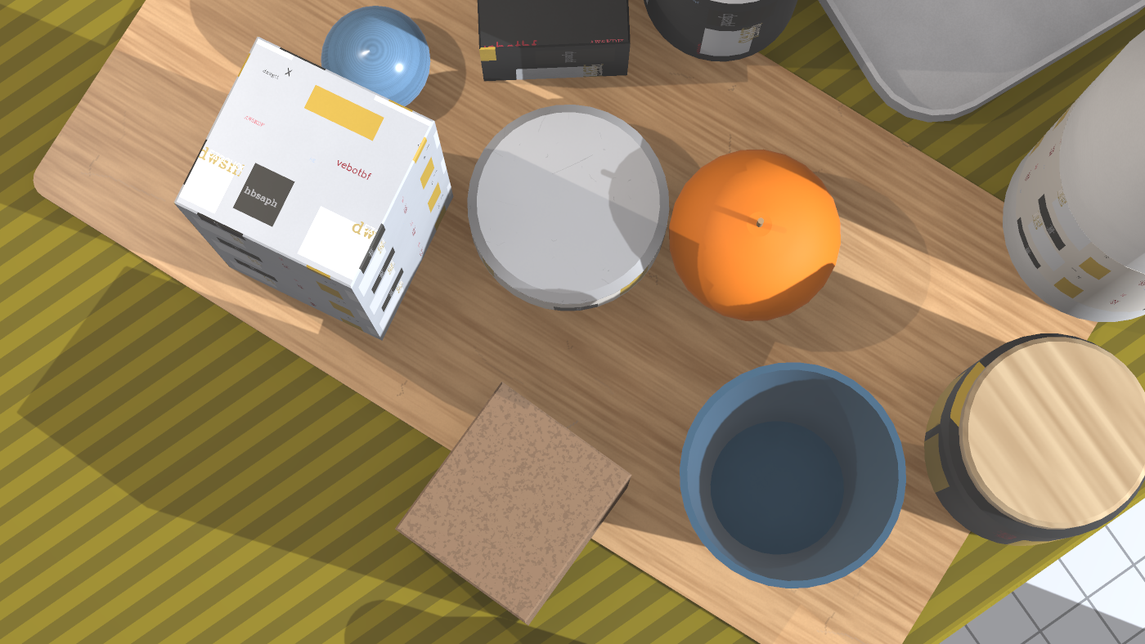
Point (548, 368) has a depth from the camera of 1.33 metres.
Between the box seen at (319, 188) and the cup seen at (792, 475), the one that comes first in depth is the box.
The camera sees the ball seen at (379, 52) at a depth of 1.29 metres.
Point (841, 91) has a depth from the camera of 1.34 metres.
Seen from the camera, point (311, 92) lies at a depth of 1.15 metres.
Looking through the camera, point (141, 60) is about 1.34 metres away.
